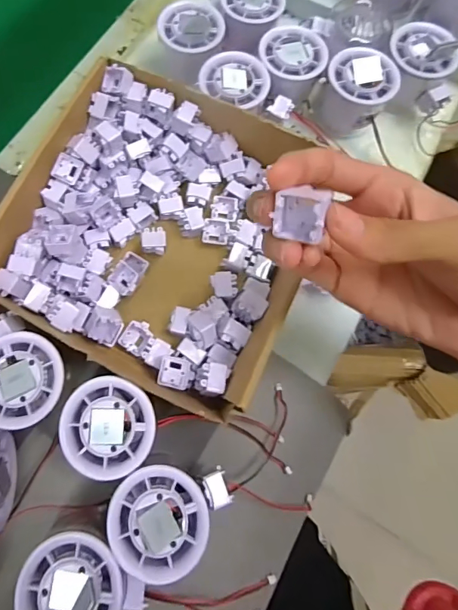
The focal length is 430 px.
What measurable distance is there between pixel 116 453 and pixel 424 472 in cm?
134.9

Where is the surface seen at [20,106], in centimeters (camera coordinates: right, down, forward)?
(-24.1, -23.0, 43.2)

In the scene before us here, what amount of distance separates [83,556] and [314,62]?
393 mm

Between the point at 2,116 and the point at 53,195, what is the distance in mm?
217

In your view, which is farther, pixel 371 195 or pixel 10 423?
pixel 10 423

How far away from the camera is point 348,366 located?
748 mm

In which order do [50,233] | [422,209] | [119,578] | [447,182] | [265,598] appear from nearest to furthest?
[422,209] < [119,578] < [50,233] < [265,598] < [447,182]

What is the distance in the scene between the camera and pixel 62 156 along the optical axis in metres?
0.296

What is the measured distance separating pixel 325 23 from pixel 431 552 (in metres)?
1.450

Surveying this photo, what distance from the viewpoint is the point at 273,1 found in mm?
352

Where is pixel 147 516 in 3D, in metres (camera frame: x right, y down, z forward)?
(-0.050, 0.116, 0.265)

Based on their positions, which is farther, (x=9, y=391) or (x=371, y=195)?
(x=9, y=391)

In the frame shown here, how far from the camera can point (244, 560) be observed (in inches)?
13.36

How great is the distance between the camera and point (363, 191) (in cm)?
21.3

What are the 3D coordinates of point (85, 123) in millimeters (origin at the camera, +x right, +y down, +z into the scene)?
(-117, -149, 316)

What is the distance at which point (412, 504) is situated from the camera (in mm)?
1445

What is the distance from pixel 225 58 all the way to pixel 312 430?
0.995ft

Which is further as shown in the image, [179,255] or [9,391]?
[179,255]

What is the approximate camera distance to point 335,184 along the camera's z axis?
20.7 centimetres

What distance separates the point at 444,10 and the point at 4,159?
41.2cm

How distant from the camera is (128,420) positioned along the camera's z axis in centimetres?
27.8

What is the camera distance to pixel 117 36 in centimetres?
38.9

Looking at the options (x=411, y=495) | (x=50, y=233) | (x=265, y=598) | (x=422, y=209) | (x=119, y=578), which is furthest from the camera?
(x=411, y=495)
